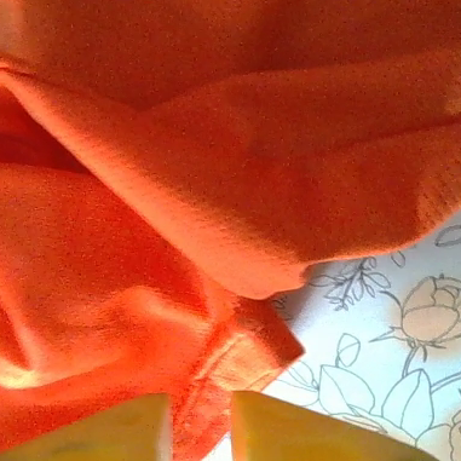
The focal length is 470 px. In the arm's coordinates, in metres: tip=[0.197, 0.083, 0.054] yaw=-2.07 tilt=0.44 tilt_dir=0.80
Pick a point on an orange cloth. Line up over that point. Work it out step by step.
Orange cloth: pixel (51, 245)
Going straight down, the gripper lands at: (242, 351)
Gap right in the picture ≈ -0.045 m
Gap up in the picture ≈ 0.024 m
Picture right, in the arm's axes = (cos(yaw), sin(yaw)) = (cos(-2.07), sin(-2.07)) = (-0.479, -0.878)
Picture up, in the arm's axes = (-sin(yaw), cos(yaw)) = (0.878, -0.479)
Move = gap right × picture right + gap up × picture up = -0.045 × (-0.479, -0.878) + 0.024 × (0.878, -0.479) = (0.043, 0.028) m
New position = tip + move = (0.197, 0.083) + (0.043, 0.028) = (0.240, 0.111) m
Length of the move = √(0.043² + 0.028²) = 0.051 m
Lined up to begin with (within 0.02 m)? 0.051 ≥ 0.02, so no
